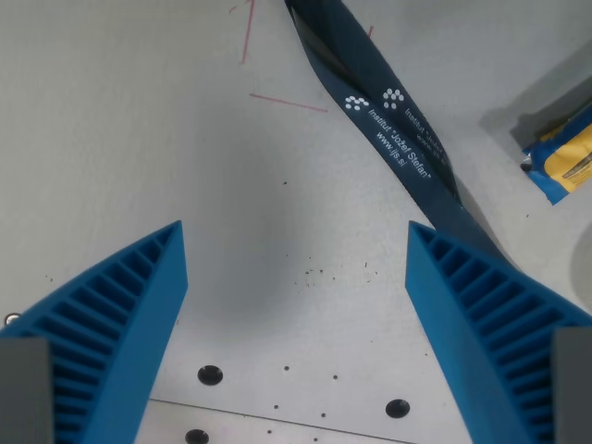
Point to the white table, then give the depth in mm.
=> (140, 121), 324 mm
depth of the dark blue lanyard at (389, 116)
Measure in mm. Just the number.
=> 317
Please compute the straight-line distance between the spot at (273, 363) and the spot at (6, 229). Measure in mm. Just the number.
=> 196
